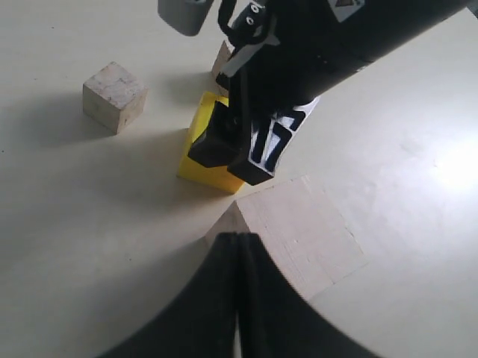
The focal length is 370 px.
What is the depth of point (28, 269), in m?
0.265
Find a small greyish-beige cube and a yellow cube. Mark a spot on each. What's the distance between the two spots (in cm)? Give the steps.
Small greyish-beige cube: pixel (115, 95), depth ≈ 31.7 cm
Yellow cube: pixel (218, 178), depth ≈ 33.4 cm
Offset across the image ≈ 11.4 cm
Depth offset = 33.4 − 31.7 = 1.7 cm
Distance = √(offset across the image² + depth offset²) = √(11.4² + 1.7²) = 11.5 cm
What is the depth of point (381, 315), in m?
0.347
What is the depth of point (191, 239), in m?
0.318
